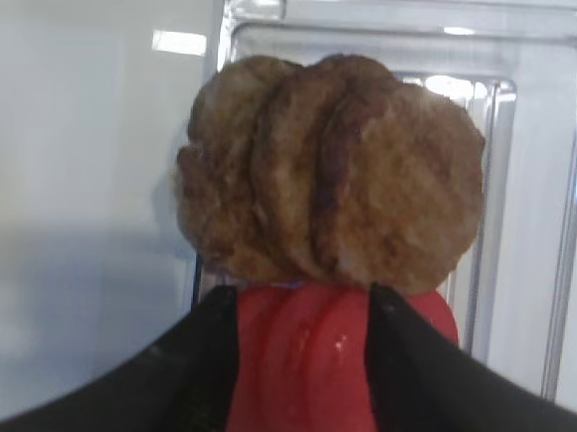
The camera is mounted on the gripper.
**Question:** Sideways and up-down adjustment to point the claw at the red tomato slice at (285, 401) in millimetres? Leave out the unit. Count left and up as positive.
**Answer:** (+7, -62)

**Question:** how much left or right till im lined up with the patty at (397, 208)
Answer in millimetres. Leave out the unit. Use signs: + is left.
**Answer:** -36

**Question:** How far forward of the tool tip is the patty at (397, 208), along the tool axis in millimetres? Leave out the unit.
**Answer:** 73

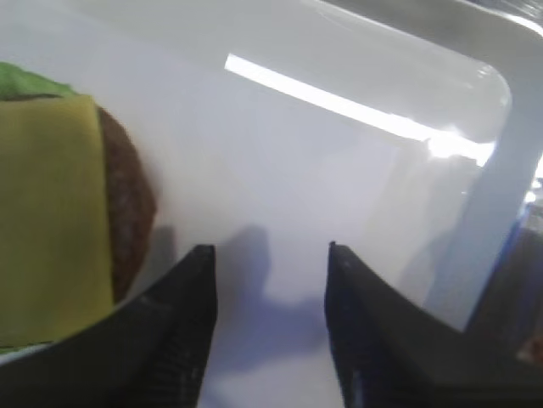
**Question:** Sideways and up-down adjustment to point the claw at the patty in millimetres? Leave out the unit. Use signs: + is left and up.
**Answer:** (+48, +20)

**Question:** how much left or right till im lined up with the cheese
Answer in millimetres. Leave out the unit. Positive means left.
**Answer:** +72

**Question:** How far forward of the tool tip is the patty, along the tool axis in millimetres? Leave out the unit.
**Answer:** 30

